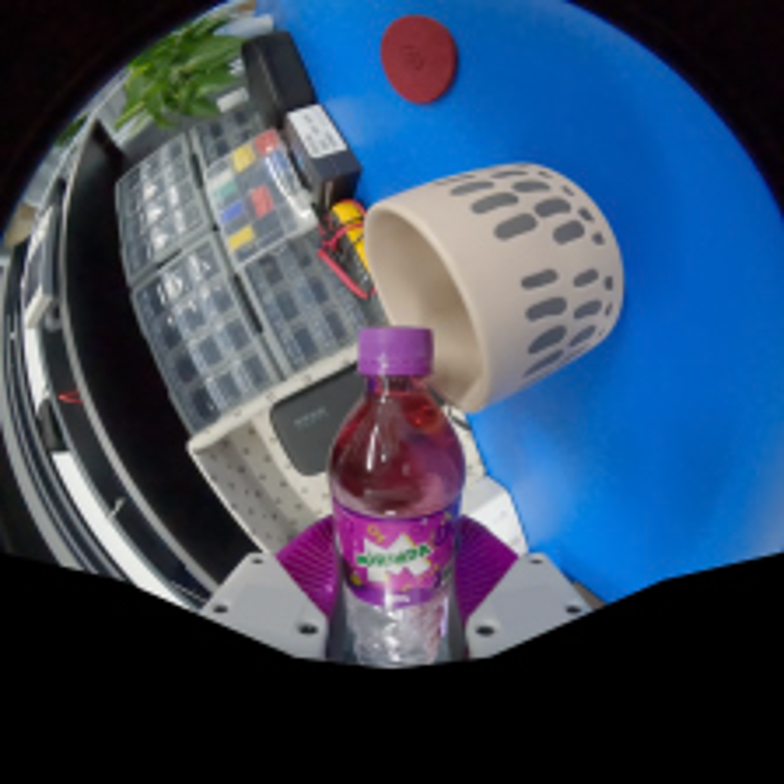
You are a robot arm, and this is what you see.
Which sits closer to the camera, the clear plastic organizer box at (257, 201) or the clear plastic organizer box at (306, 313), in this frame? the clear plastic organizer box at (257, 201)
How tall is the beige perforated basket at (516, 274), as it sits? 90 millimetres
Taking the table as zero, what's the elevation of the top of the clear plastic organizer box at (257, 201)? 175 millimetres
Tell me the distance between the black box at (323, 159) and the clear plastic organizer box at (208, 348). 308 millimetres
